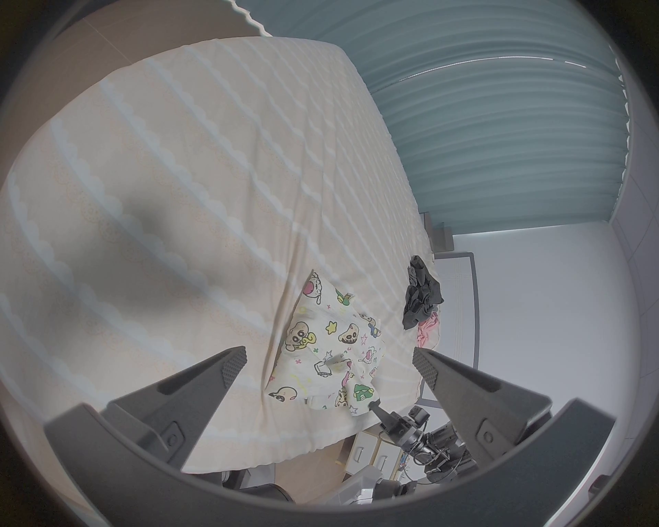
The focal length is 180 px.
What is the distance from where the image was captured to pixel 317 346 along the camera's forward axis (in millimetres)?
241

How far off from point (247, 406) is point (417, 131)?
5.508ft

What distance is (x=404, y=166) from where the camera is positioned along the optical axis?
4.508ft

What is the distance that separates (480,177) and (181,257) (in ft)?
6.327

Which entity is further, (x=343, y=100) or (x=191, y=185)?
(x=343, y=100)

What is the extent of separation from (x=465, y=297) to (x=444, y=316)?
0.266 m

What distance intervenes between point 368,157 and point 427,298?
0.706 metres

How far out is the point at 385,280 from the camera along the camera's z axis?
1.950 feet

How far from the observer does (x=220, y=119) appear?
0.586 ft

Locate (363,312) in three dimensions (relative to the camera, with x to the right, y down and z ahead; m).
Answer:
(0.090, 0.126, 0.450)

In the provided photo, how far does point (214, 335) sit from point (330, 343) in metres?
0.169

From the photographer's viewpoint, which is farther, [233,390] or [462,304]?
[462,304]

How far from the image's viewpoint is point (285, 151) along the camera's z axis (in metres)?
0.272

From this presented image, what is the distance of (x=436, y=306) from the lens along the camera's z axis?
1103 millimetres

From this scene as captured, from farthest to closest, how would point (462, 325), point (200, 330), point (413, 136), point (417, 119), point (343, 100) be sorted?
point (462, 325) > point (413, 136) > point (417, 119) > point (343, 100) > point (200, 330)

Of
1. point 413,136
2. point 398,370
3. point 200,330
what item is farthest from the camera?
point 413,136

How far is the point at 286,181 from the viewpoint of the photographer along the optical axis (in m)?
0.270

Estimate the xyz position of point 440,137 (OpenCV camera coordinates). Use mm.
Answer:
(849, -963, 1044)

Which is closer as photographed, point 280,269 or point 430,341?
point 280,269

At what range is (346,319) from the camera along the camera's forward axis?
0.307 m

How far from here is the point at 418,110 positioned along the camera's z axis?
93.5cm

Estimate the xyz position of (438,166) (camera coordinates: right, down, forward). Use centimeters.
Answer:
(92.9, -82.8, 125.5)

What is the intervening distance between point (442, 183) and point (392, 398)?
1699mm
